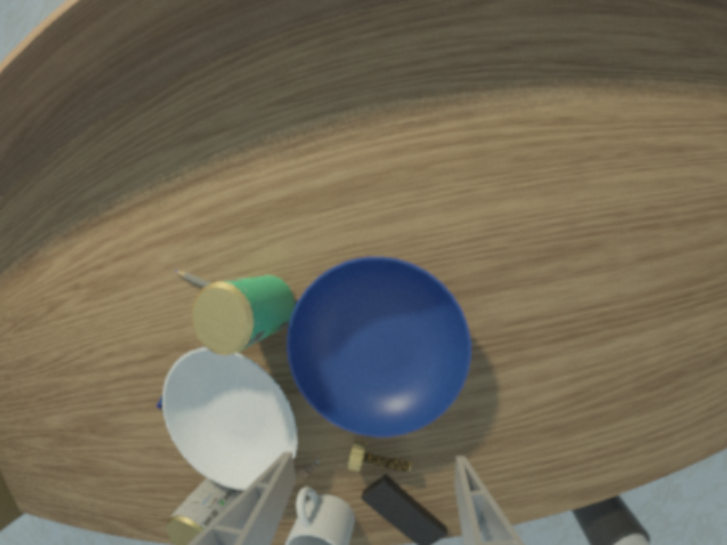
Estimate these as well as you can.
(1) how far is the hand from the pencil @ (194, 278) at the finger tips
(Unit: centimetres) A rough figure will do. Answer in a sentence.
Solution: The pencil @ (194, 278) sits 39 centimetres from the gripper's fingertips.
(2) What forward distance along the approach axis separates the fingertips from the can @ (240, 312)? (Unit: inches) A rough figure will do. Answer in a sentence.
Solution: The fingertips would come level with the can @ (240, 312) after a forward move of 7 inches.
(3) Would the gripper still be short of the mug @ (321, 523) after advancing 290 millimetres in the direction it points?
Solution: No
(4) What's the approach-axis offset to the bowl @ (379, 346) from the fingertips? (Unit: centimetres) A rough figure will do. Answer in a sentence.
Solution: Moving straight along its axis, the tool tip reaches the level of the bowl @ (379, 346) after 29 centimetres.
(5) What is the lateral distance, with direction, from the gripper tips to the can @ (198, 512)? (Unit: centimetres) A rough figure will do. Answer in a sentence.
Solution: To be in line with the can @ (198, 512), the fingertips should slide 25 centimetres to the left.
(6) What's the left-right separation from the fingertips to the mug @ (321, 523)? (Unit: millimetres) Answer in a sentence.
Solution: Laterally, the mug @ (321, 523) lies away from the gripper tips by 93 millimetres to the left.
